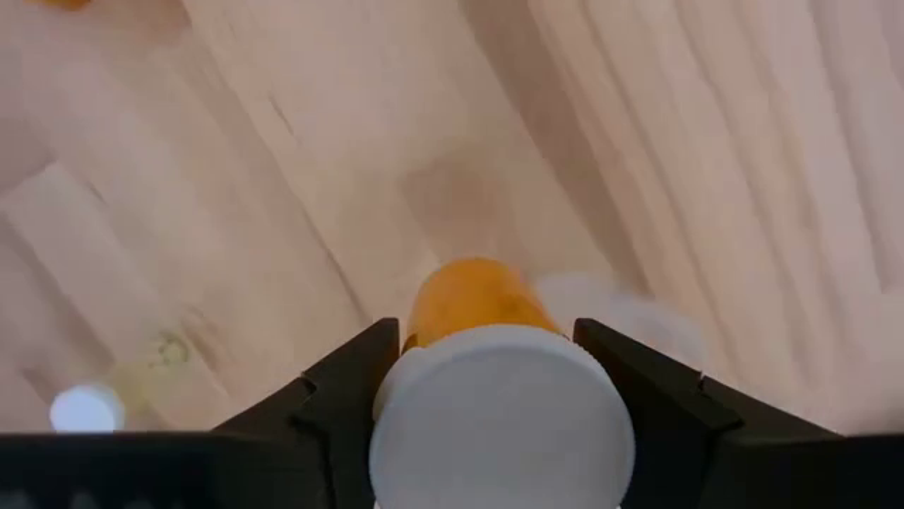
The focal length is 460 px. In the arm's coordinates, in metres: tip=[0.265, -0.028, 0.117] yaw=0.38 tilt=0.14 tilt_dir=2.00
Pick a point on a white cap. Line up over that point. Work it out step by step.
White cap: pixel (495, 413)
Spot straight below the gripper: (493, 336)
Offset right in the picture ≈ -0.002 m
Offset up in the picture ≈ -0.001 m
Picture right, in the arm's axes = (cos(yaw), sin(yaw)) = (cos(0.38), sin(0.38)) = (0.929, 0.371)
Picture up, in the arm's axes = (-sin(yaw), cos(yaw)) = (-0.371, 0.929)
Move = offset right × picture right + offset up × picture up = -0.002 × (0.929, 0.371) + (-0.001) × (-0.371, 0.929) = (-0.001, -0.002) m
Target = tip + move = (0.265, -0.028) + (-0.001, -0.002) = (0.264, -0.030) m
Distance to move = √((-0.001)² + (-0.002)²) = 0.002 m
Lined up to begin with (within 0.02 m)? 0.002 < 0.02, so yes
